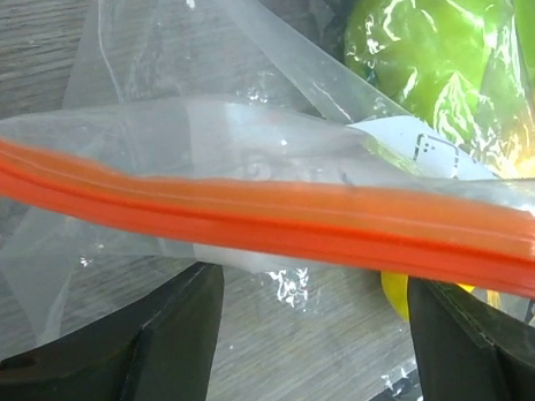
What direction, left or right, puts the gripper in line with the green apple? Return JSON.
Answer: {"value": "right"}
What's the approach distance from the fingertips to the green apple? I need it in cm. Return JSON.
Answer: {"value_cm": 8.9}
